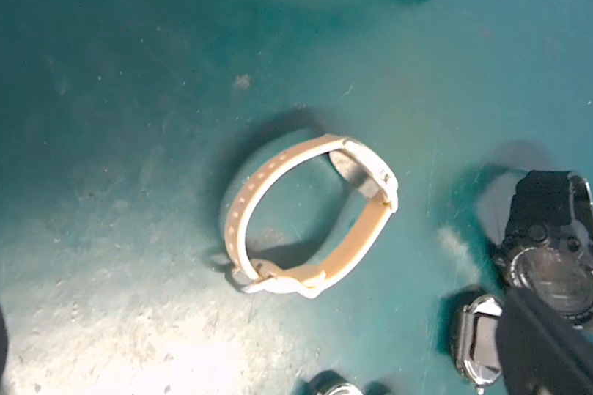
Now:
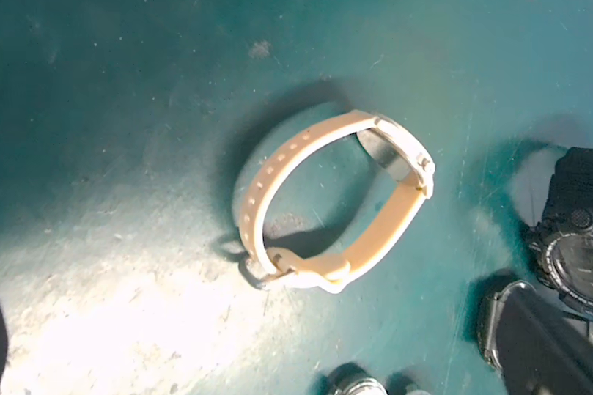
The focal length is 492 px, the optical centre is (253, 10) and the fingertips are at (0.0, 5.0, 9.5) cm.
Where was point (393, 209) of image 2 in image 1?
[364, 224]
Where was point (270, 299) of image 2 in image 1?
[255, 307]
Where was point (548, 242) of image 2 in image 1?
[511, 257]
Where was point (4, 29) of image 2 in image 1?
[23, 66]
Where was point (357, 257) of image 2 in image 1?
[331, 267]
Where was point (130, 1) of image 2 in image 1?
[128, 41]
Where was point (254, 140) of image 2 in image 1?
[238, 162]
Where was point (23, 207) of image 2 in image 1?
[37, 220]
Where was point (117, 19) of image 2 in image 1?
[118, 56]
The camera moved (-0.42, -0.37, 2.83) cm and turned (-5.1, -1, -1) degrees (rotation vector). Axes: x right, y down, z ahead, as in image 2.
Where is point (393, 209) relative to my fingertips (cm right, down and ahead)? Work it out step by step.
Same point in image 1: (364, 224)
Lens distortion: small
With the camera's turn undone = (364, 224) rotated by (5.1, 1, 1) degrees = (366, 176)
Parallax in y = 176 - 209 = -33 px
Pixels from centre = 176 - 10 = 166 px
Depth = (focal length * move down - pixels from centre * move ahead) / parallax = (492 * (-0.37) - 166 * 2.83) / (-33) = (-182.04 - 469.78) / (-33) = -651.82 / (-33) = 19.8 cm
Right of the camera: about 5.7 cm
Down from the camera: about 7.4 cm
From the fingertips = (right, down, depth) - fingertips = (5.7, 7.4, 19.8) - (0.0, 5.0, 9.5) = (5.7, 2.4, 10.3) cm
If I closed now, would that point be between the fingertips? no
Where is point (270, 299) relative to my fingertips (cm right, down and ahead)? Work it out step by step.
Same point in image 1: (255, 307)
Lens distortion: small
With the camera's turn undone = (255, 307) rotated by (5.1, 1, 1) degrees = (259, 250)
Parallax in y = 250 - 299 = -49 px
Pixels from centre = 250 - 10 = 240 px
Depth = (focal length * move down - pixels from centre * move ahead) / parallax = (492 * (-0.37) - 240 * 2.83) / (-49) = (-182.04 - 679.2) / (-49) = -861.24 / (-49) = 17.6 cm
Right of the camera: about 0.6 cm
Down from the camera: about 9.6 cm
From the fingertips = (right, down, depth) - fingertips = (0.6, 9.6, 17.6) - (0.0, 5.0, 9.5) = (0.6, 4.6, 8.1) cm
If I closed now, would that point be between the fingertips? no
